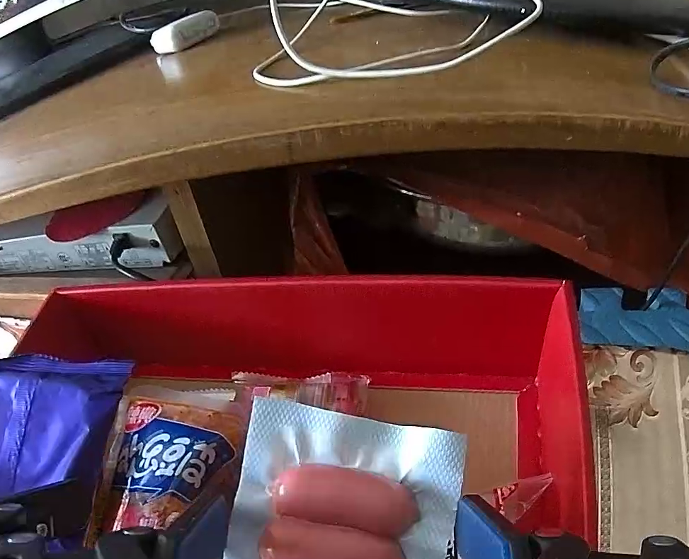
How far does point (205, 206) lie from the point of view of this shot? approximately 0.307m
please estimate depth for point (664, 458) approximately 0.211m
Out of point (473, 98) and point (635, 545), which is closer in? point (635, 545)
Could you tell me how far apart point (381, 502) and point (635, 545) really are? approximately 0.142m
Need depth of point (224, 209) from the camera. approximately 0.323m
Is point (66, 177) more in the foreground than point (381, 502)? no
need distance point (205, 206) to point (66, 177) approximately 0.086m
